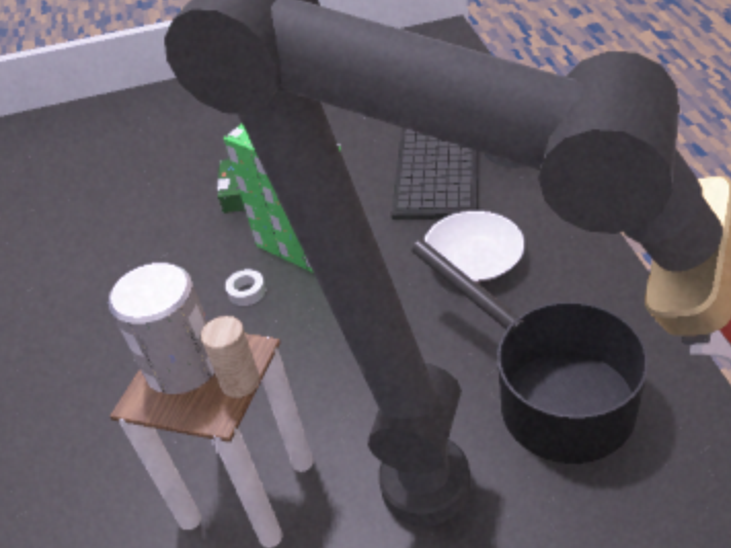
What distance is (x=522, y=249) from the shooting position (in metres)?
1.162

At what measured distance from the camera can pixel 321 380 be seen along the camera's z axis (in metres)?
1.086

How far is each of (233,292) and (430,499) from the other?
0.444 metres

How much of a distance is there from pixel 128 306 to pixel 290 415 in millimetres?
240

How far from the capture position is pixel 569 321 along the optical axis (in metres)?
1.017

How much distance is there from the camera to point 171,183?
142.5cm

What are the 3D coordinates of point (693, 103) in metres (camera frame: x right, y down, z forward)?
(1.052, -0.550, 2.623)

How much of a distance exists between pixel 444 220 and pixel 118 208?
1.772 feet

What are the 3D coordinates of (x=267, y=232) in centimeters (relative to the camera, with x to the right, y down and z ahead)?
(-14.1, -6.0, 123.9)

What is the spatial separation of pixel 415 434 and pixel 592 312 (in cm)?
31.5

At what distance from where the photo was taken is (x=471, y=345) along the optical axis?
1093 millimetres

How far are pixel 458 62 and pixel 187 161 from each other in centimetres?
101.8

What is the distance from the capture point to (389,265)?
122.0 centimetres

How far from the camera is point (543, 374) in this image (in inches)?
40.91

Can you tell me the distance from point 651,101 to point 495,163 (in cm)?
87.9

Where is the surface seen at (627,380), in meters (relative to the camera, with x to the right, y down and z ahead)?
(0.322, 0.131, 1.008)

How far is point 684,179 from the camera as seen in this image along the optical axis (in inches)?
20.11

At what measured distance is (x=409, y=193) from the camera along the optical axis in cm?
130.8
